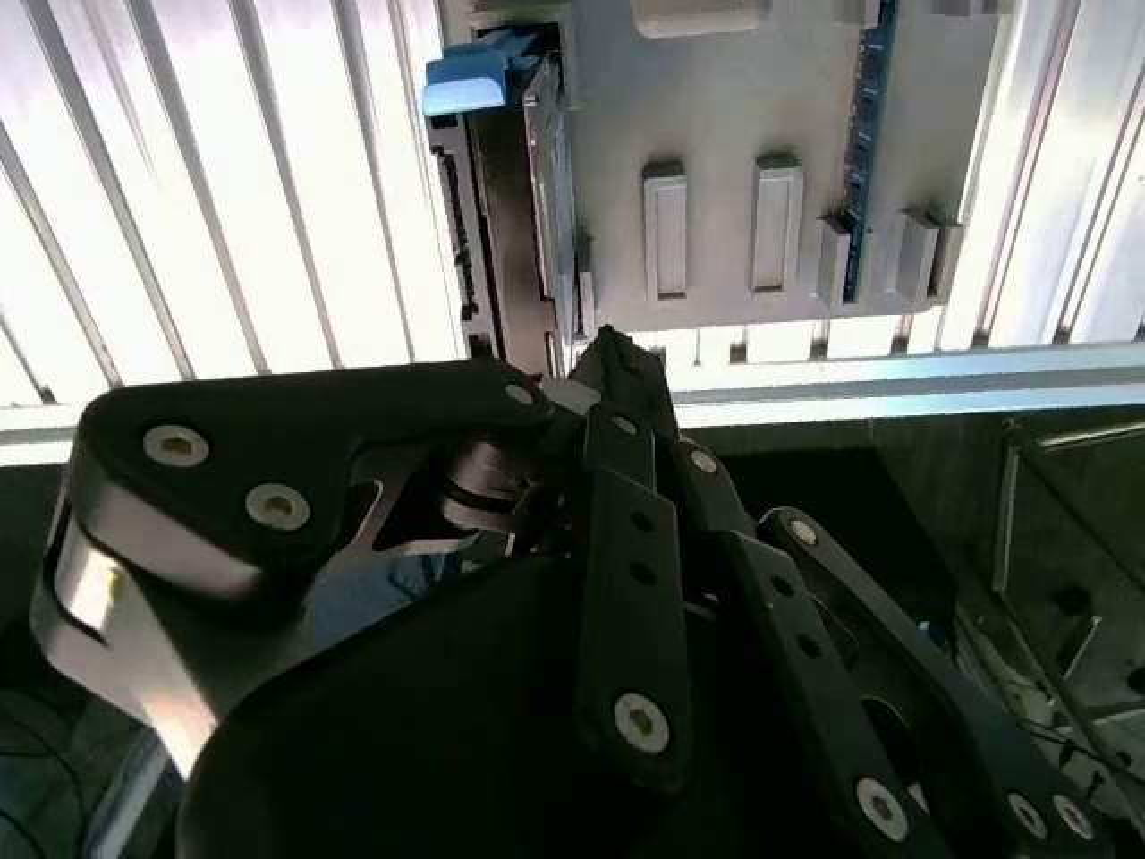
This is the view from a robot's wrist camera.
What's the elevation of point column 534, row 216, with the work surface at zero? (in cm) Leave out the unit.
15.0
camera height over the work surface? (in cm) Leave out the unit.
30.9
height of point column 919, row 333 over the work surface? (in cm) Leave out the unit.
0.0
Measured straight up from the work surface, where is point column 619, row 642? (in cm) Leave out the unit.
26.2
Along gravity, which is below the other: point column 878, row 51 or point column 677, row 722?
point column 878, row 51
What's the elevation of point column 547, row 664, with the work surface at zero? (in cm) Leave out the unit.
26.1
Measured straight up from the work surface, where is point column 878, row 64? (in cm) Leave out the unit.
2.0
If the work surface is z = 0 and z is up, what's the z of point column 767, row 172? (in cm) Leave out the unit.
1.6
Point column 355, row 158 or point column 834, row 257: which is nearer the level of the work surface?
point column 355, row 158
